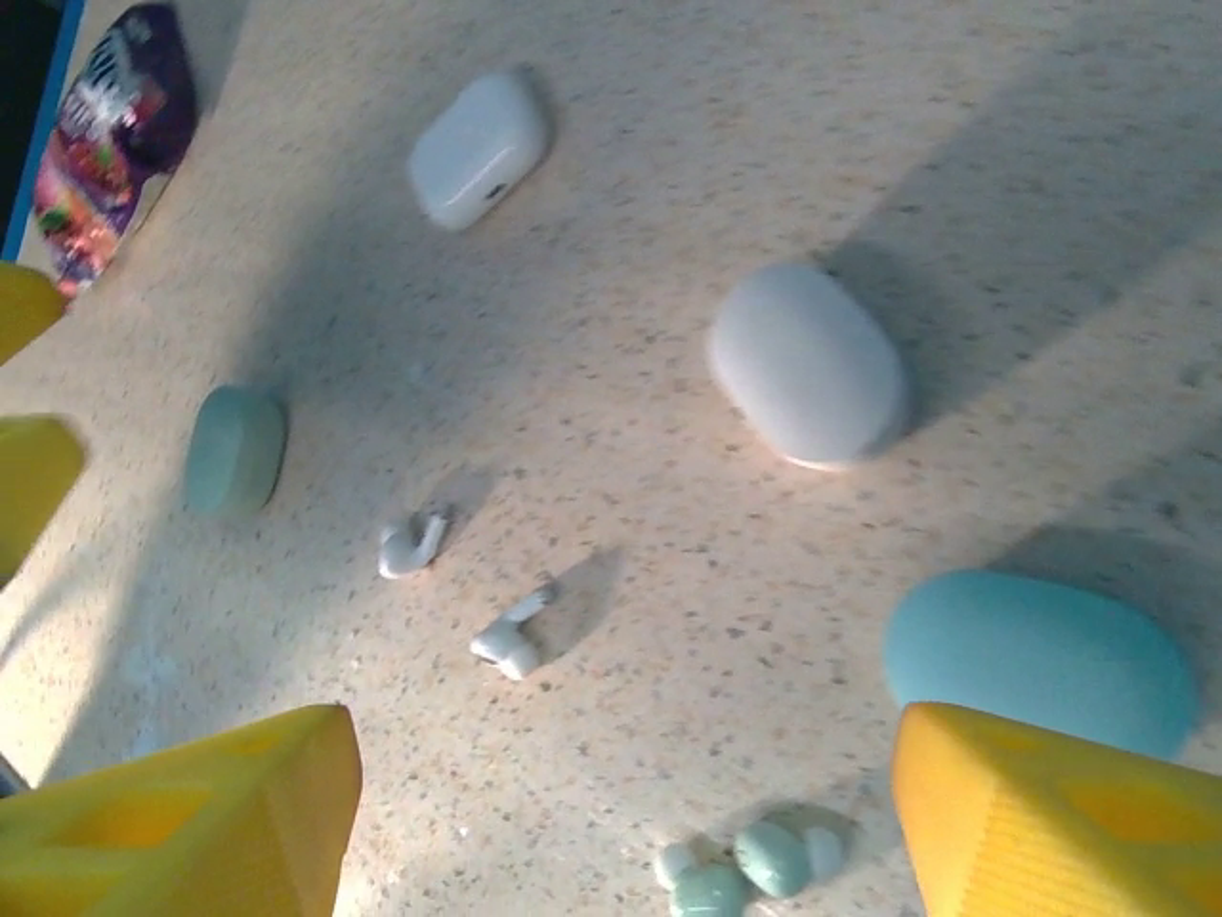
- the white earbud at pixel [409, 549] width estimate (centimeters): 2.7
- the white earbud at pixel [409, 549] range from camera (centimeters): 28.1
